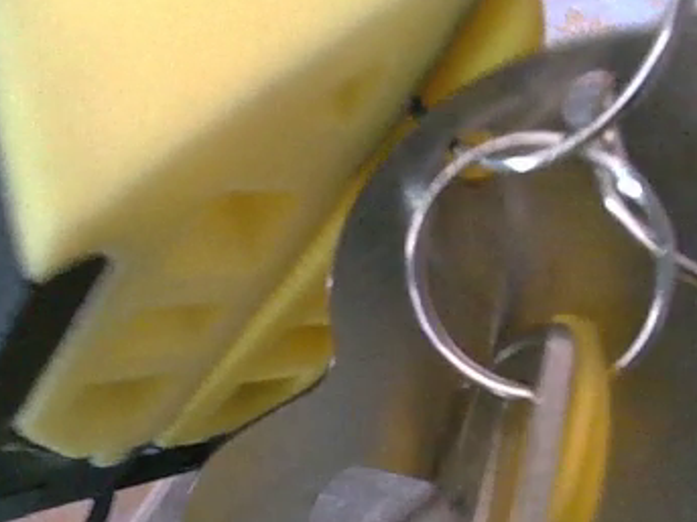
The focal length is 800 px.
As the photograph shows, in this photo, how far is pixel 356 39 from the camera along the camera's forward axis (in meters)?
0.05

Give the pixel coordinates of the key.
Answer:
(519, 476)

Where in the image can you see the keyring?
(641, 206)

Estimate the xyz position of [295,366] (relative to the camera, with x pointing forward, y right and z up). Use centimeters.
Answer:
(8.6, -0.6, -1.2)

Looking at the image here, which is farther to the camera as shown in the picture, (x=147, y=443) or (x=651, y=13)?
(x=651, y=13)

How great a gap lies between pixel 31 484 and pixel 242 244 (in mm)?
40

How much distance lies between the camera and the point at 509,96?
0.06 m

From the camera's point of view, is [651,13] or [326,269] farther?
[651,13]

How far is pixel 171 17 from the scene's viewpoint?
52 millimetres

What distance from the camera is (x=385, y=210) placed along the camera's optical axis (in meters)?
0.07

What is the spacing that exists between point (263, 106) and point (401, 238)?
21 millimetres

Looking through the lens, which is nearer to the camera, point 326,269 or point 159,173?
point 159,173

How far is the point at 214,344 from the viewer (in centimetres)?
7.3

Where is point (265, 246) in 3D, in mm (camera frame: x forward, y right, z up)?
(66, -7, 1)

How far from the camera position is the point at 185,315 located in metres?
0.07

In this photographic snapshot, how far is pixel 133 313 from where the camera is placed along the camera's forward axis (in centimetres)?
6.3

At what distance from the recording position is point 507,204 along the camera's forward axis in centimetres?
6.8

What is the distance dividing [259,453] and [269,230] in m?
0.04

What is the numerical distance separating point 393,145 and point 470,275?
0.049 ft
